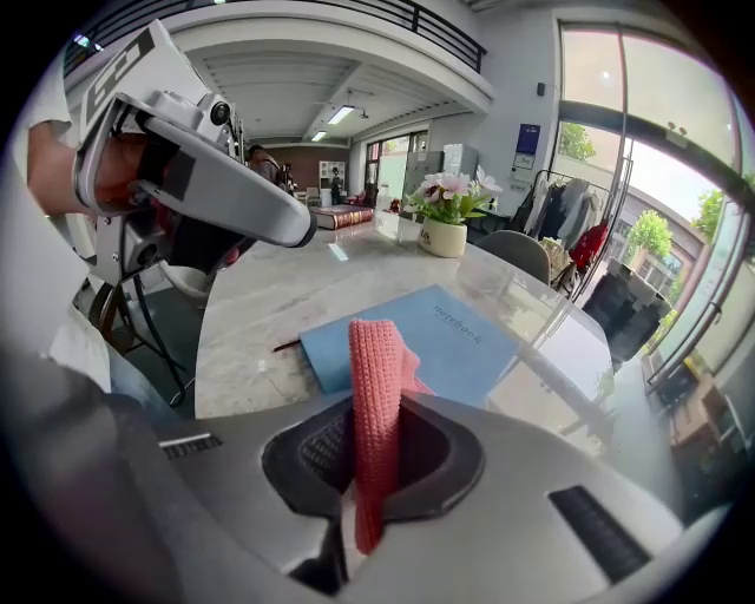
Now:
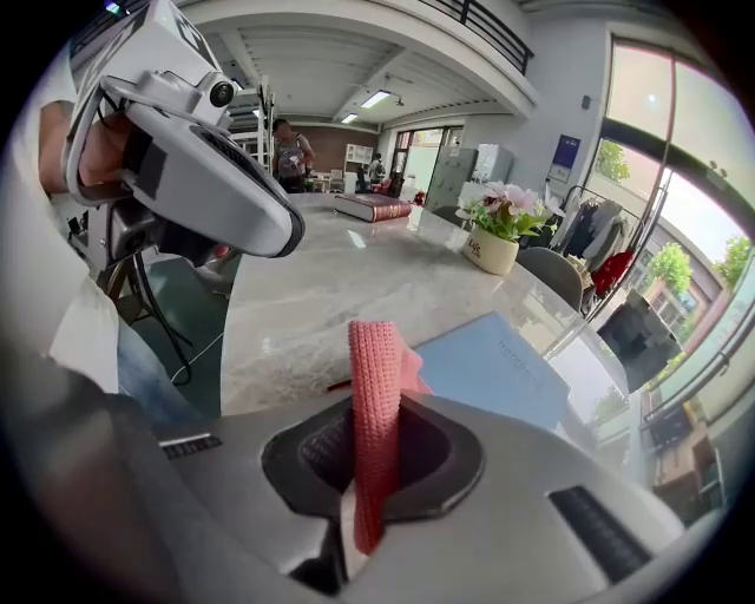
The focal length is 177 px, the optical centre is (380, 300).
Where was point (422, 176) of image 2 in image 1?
[395, 184]
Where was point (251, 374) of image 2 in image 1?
[220, 347]
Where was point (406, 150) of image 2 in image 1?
[377, 160]
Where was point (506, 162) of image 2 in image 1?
[472, 159]
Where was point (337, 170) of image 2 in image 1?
[313, 188]
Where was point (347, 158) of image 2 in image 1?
[321, 175]
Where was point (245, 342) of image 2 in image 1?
[217, 327]
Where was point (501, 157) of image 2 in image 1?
[467, 155]
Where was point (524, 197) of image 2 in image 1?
[458, 181]
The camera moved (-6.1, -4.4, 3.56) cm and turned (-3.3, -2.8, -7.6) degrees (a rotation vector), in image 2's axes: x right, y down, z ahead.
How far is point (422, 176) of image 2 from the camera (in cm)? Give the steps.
Match in image 1: (395, 184)
Lens distortion: too large to triangulate
Estimated depth ≈ 401.4 cm
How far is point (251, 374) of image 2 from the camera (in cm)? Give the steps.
Match in image 1: (220, 347)
Lens distortion: too large to triangulate
Estimated depth ≈ 12.5 cm
